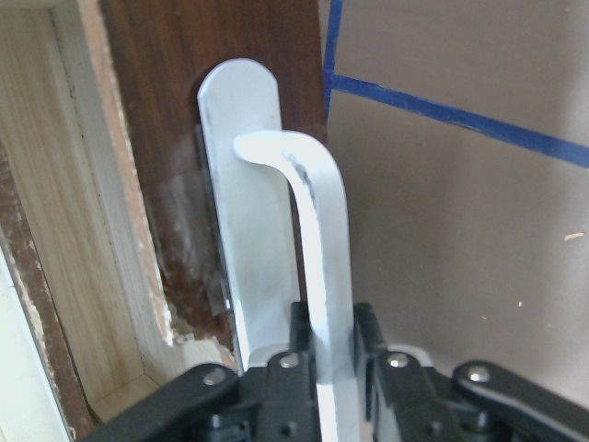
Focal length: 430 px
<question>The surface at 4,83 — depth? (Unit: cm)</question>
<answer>around 28.0 cm</answer>
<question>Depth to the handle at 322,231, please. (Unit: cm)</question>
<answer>around 12.1 cm</answer>
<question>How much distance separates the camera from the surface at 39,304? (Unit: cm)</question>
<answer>around 21.9 cm</answer>
